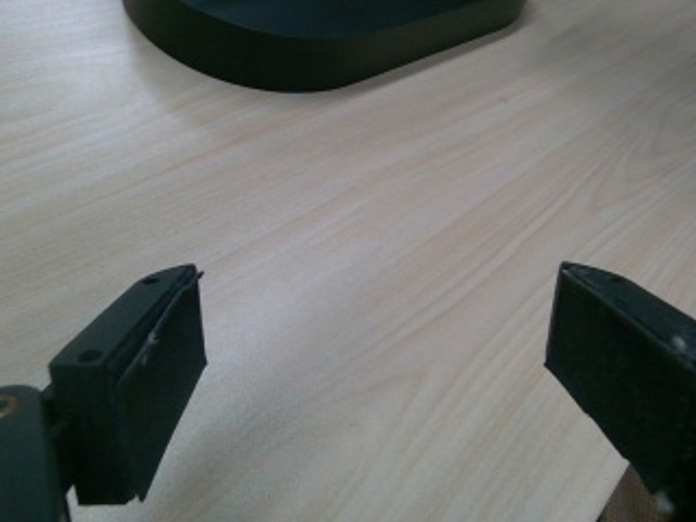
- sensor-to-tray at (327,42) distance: 211 mm
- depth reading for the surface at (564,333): 94 mm
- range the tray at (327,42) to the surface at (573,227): 144 mm
